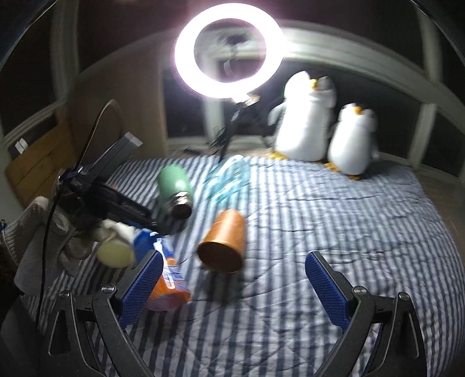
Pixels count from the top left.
**Compare the brown cup with the green flask: which one is closer to the camera?**
brown cup

**Need depth of the striped bedspread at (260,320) from the camera. Use cm. Digits only.**
21.1

**Give me the longest visible dimension of the brown cup. Use cm. Digits only.**
10.2

